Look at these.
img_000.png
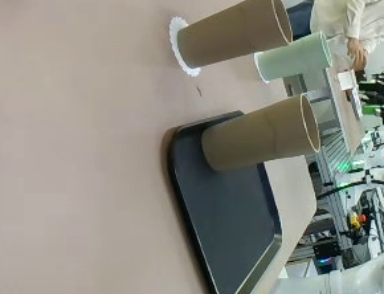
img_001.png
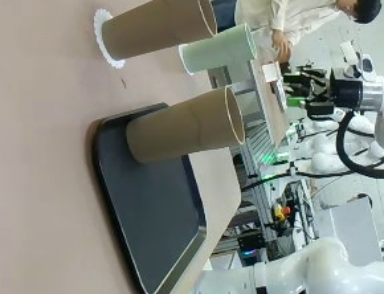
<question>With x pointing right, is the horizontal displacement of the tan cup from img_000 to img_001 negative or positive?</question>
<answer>negative</answer>
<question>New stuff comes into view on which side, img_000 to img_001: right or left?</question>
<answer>right</answer>
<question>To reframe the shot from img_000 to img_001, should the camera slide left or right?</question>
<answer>right</answer>
